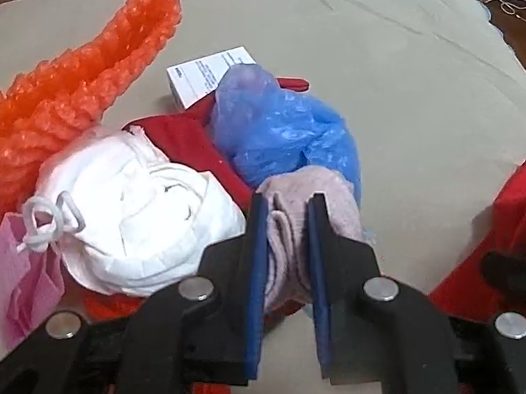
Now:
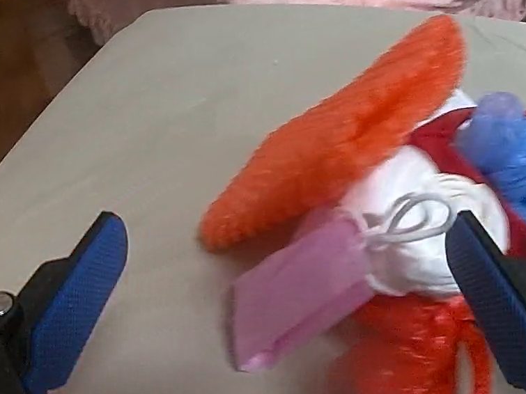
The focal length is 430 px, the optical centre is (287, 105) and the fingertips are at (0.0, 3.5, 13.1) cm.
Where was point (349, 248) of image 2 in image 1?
[11, 249]
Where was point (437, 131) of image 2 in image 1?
[194, 111]
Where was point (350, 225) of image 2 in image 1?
[15, 225]
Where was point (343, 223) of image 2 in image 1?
[9, 222]
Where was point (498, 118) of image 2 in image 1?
[240, 95]
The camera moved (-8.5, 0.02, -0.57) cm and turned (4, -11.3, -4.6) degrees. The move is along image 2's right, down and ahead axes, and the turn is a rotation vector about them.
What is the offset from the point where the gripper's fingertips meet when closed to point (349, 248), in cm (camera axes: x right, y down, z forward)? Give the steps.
Match in image 1: (11, 249)
Lens distortion: too large to triangulate
Depth ≈ 14.1 cm
Right of the camera ≈ 2.1 cm
Down from the camera ≈ 5.0 cm
Offset = (right, down, depth) - fingertips = (2.1, 5.0, 14.1) - (0.0, 3.5, 13.1) = (2.1, 1.5, 1.0) cm
Between the fingers? maybe
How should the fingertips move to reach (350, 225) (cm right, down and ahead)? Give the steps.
Match in image 1: (15, 225)
Lens distortion: too large to triangulate
Depth ≈ 14.1 cm
Right of the camera ≈ 2.1 cm
Down from the camera ≈ 4.1 cm
Offset = (right, down, depth) - fingertips = (2.1, 4.1, 14.1) - (0.0, 3.5, 13.1) = (2.1, 0.6, 1.0) cm
Between the fingers? maybe
